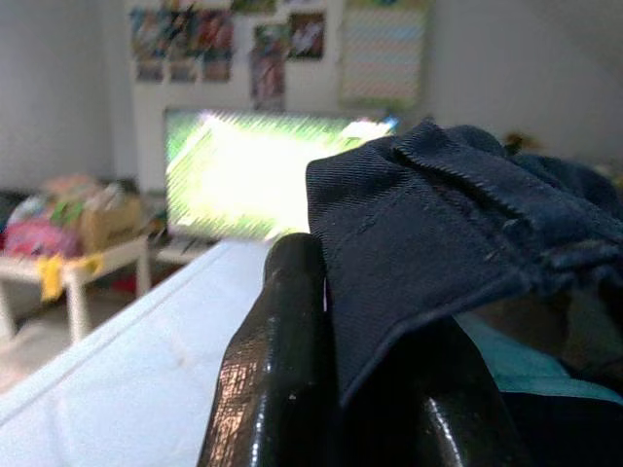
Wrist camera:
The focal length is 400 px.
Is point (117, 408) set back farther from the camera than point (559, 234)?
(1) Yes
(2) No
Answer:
(1)
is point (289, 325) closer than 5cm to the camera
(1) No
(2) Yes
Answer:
(1)
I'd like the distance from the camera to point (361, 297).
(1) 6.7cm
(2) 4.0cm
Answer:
(1)
